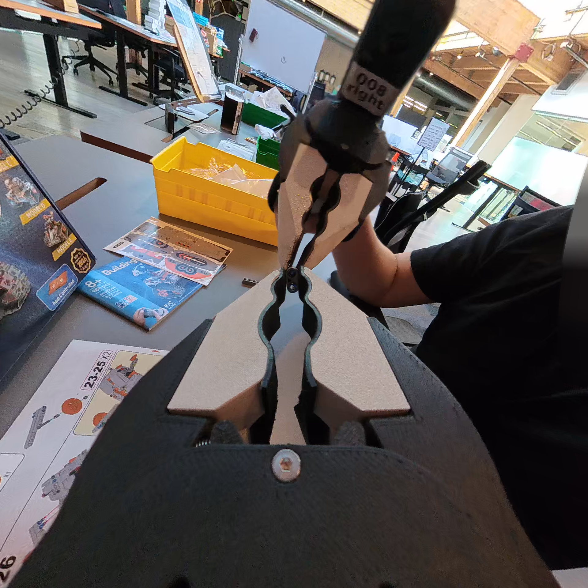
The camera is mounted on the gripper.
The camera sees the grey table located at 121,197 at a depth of fifty centimetres.
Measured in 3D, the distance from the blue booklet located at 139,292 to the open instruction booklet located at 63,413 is sixteen centimetres.
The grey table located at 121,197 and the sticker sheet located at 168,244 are seventeen centimetres apart.
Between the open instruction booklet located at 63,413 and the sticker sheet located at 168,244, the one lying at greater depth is the sticker sheet.
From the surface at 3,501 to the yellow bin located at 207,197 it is forty-five centimetres.
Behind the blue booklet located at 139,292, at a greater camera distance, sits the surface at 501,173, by four hundred fifty-seven centimetres.
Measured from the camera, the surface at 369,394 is seven centimetres away.
